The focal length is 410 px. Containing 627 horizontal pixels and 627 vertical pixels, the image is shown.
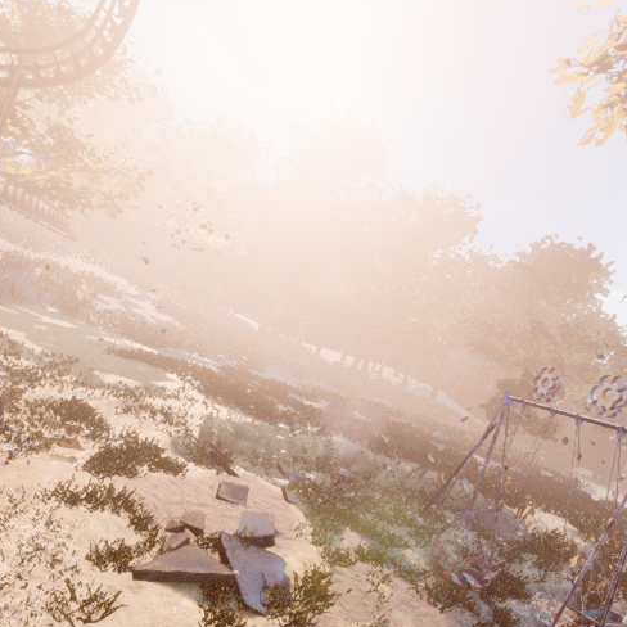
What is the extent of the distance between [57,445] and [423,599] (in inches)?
446

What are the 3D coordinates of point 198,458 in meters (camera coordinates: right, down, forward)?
(-4.21, 5.38, 15.16)

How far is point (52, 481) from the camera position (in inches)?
395

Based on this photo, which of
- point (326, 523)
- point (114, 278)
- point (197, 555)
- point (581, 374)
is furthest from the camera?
point (114, 278)

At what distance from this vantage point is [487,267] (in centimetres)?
7248

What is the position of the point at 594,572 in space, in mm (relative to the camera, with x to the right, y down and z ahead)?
(12068, 11107, 16073)

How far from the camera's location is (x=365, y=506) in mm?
16140

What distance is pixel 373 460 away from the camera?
2131cm

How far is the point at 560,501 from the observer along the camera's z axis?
25457 millimetres

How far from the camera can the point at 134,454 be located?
13.4 meters

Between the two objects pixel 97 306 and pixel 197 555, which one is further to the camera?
pixel 97 306

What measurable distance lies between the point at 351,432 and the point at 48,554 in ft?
63.2

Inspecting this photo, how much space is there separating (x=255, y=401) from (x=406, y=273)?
1698 inches

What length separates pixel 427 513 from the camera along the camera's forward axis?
17428 mm

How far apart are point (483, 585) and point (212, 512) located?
336 inches

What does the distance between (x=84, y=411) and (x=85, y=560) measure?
7.83 meters

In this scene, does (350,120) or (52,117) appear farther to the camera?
(52,117)

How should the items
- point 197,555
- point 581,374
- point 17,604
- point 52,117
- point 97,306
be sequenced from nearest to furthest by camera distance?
1. point 17,604
2. point 197,555
3. point 97,306
4. point 581,374
5. point 52,117

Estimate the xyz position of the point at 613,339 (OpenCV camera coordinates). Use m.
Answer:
(34.96, 3.08, 45.42)

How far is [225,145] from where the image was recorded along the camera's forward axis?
5916cm

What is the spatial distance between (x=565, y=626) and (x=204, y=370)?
24.7m

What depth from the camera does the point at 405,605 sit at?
10253 millimetres
